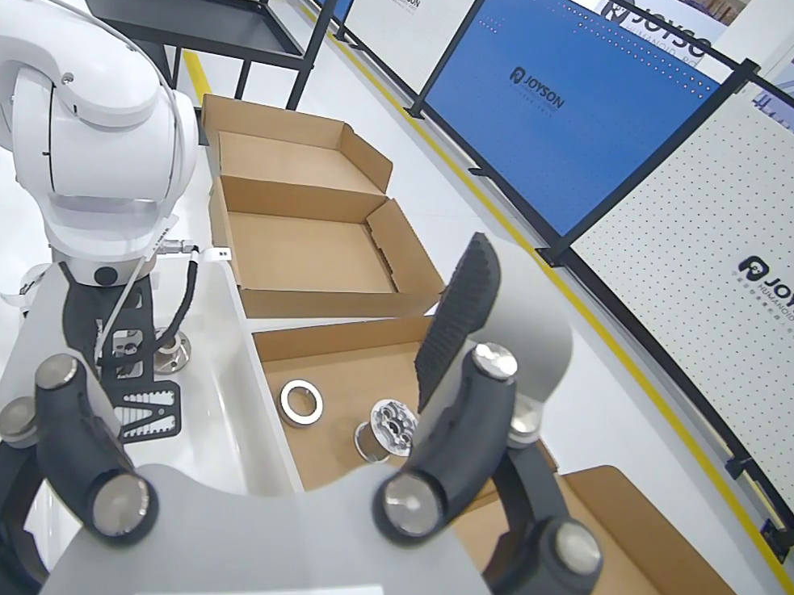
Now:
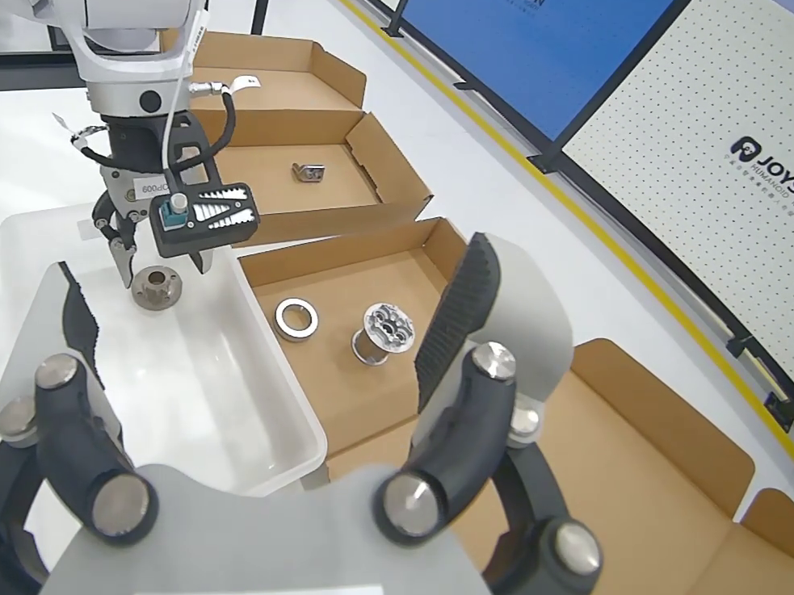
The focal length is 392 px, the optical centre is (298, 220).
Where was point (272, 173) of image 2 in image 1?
[293, 246]
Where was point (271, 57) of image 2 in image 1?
[303, 132]
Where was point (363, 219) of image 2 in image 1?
[377, 306]
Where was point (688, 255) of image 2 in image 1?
[693, 370]
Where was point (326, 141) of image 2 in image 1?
[348, 220]
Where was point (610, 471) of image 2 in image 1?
out of view
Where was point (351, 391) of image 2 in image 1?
hidden
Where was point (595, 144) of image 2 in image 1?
[604, 245]
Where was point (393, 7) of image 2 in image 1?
[417, 91]
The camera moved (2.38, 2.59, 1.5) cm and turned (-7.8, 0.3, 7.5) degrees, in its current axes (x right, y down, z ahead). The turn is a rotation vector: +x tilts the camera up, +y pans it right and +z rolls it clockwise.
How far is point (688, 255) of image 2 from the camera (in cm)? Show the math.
In image 1: (693, 370)
Lens distortion: too large to triangulate
Depth by eye ≈ 93.1 cm
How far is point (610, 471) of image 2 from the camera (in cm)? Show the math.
In image 1: out of view, so can't triangulate
Depth by eye ≈ 30.5 cm
